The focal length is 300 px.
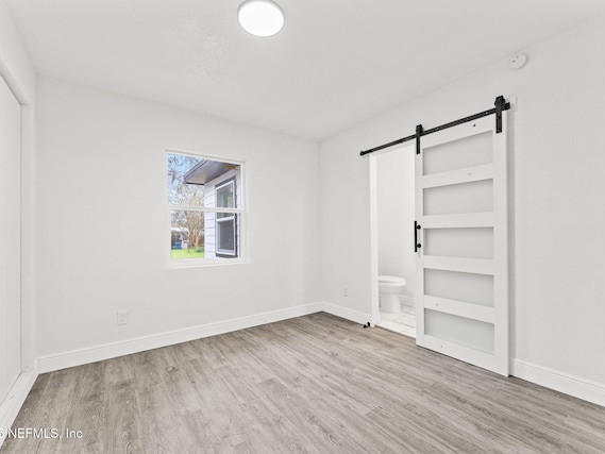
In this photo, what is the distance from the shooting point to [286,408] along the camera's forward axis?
199 centimetres

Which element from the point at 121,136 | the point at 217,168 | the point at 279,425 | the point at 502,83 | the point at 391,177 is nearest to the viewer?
the point at 279,425

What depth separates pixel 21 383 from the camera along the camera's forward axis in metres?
2.16

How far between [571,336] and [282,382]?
2.12 meters

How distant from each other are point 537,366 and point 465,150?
1833 mm

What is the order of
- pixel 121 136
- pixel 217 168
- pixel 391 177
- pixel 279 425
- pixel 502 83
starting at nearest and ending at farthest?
pixel 279 425, pixel 502 83, pixel 121 136, pixel 217 168, pixel 391 177

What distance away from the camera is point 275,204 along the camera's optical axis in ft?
13.2

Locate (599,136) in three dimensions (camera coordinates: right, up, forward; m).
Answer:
(1.99, 0.60, 1.97)

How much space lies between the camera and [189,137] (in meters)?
3.35

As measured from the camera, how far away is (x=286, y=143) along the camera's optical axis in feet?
13.7

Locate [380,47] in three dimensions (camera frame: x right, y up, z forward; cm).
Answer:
(59, 137, 227)

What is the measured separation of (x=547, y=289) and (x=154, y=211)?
140 inches

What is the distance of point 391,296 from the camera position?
427 centimetres

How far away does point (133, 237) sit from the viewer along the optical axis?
2988 mm

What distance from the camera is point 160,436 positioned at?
68.3 inches

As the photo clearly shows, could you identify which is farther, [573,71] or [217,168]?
[217,168]

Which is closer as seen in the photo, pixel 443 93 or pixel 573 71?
pixel 573 71

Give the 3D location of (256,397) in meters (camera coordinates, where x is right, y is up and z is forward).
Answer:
(-0.33, -1.22, 2.14)

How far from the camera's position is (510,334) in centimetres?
239

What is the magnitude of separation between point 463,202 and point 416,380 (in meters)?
1.58

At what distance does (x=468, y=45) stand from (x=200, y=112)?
8.83 feet

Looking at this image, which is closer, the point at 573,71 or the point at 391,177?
the point at 573,71

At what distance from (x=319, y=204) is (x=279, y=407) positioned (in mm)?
2957
